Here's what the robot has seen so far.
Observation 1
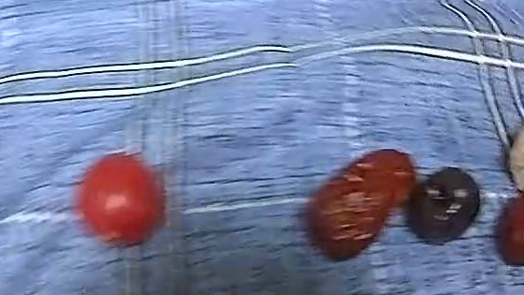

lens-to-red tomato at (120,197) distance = 187 millimetres
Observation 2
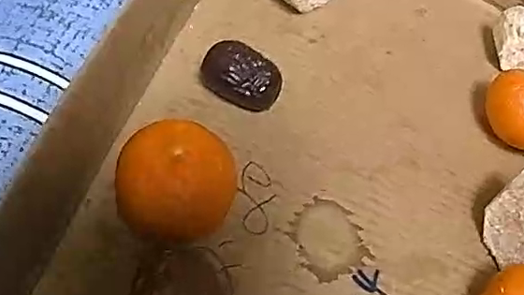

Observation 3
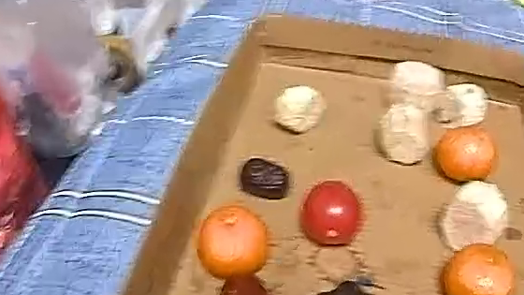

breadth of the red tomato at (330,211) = 31 millimetres
